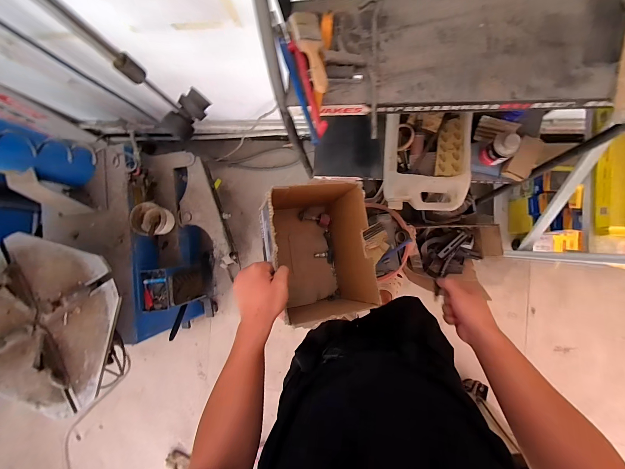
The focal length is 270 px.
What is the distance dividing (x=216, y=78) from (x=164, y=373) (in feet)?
4.647

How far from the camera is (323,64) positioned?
484 mm

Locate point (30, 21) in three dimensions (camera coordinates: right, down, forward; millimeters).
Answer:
(-762, -574, 740)

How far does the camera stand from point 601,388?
3.878 feet

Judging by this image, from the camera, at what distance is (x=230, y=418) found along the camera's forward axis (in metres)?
0.386

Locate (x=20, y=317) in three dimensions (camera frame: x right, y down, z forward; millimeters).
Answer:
(-866, 247, 814)

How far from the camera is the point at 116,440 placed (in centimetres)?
139.1

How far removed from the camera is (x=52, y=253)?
888 mm

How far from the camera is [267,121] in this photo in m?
1.166

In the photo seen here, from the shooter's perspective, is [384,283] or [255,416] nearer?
[255,416]

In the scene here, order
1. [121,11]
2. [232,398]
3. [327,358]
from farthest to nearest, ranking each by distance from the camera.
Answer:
[121,11] → [327,358] → [232,398]

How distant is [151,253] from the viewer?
1.100m

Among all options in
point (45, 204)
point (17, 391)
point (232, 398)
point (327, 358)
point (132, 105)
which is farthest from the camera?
point (132, 105)

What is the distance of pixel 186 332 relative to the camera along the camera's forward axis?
139.1 cm

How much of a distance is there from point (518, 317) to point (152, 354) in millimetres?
1780

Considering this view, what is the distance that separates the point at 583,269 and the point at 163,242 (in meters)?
1.773

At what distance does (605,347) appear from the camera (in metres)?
1.177

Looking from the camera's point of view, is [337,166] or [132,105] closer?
[337,166]

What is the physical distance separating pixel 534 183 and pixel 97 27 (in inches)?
56.80

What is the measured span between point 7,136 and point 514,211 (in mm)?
1620

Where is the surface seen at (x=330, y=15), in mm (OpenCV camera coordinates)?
(33, -411, 514)

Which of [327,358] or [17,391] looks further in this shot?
[17,391]

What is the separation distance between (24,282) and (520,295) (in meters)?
1.851
